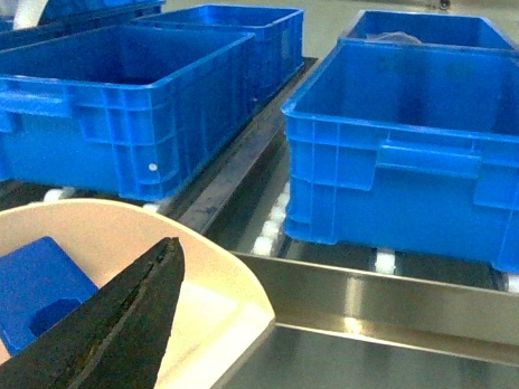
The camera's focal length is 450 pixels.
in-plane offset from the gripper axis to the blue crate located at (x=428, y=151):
9 cm to the right and 15 cm down
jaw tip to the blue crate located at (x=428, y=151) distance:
36 cm
